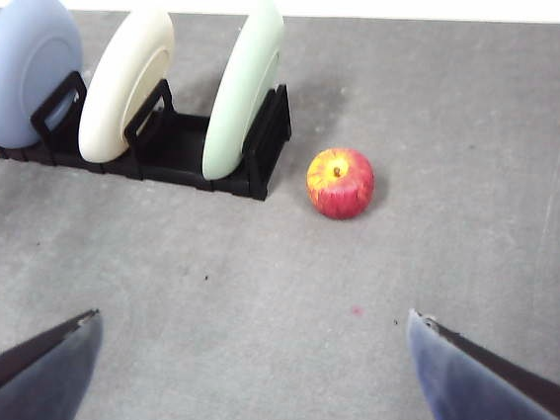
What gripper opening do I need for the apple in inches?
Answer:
2.7 inches
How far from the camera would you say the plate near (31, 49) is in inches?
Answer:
19.4 inches
